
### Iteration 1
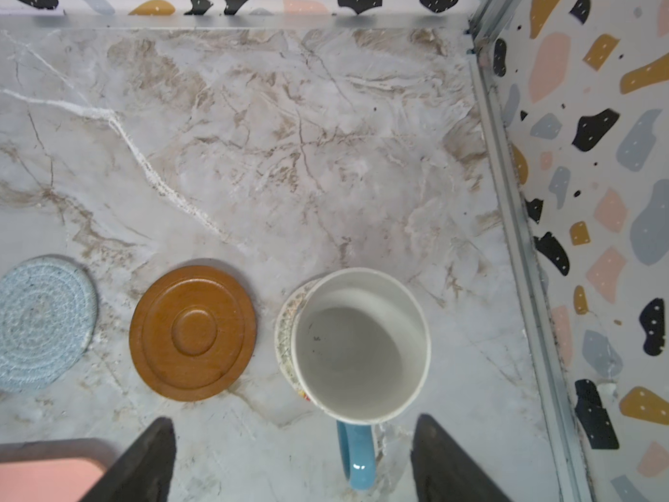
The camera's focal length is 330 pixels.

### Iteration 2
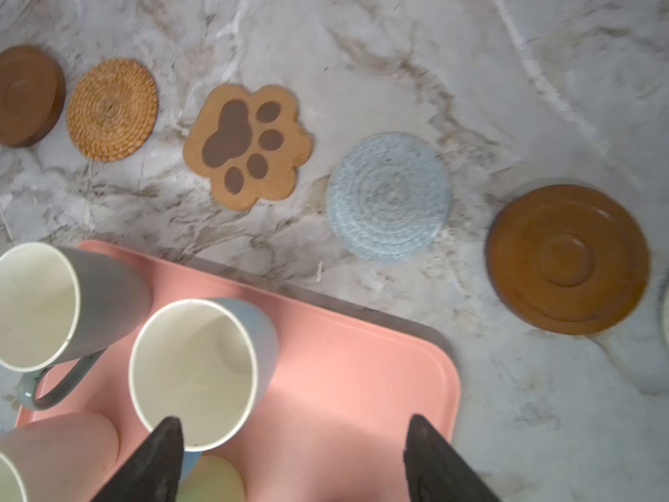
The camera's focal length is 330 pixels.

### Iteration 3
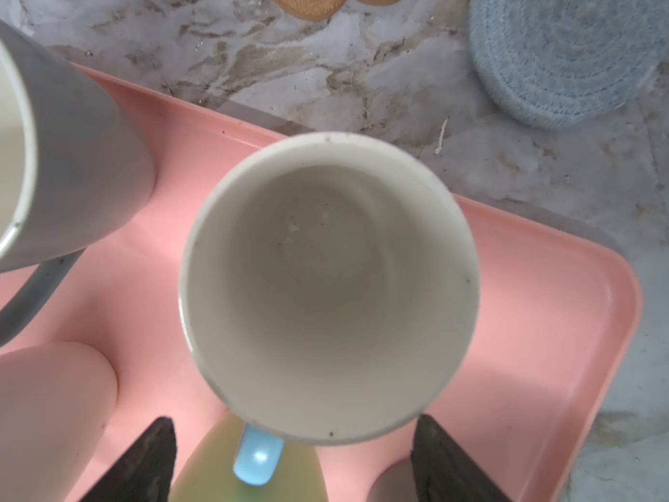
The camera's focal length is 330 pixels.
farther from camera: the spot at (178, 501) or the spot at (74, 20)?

Farther: the spot at (74, 20)

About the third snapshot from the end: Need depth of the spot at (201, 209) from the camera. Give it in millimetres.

I'd say 310 millimeters.

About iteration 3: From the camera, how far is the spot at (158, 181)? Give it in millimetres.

It's roughly 179 millimeters from the lens.

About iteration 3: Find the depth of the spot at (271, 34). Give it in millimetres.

The depth is 176 millimeters.

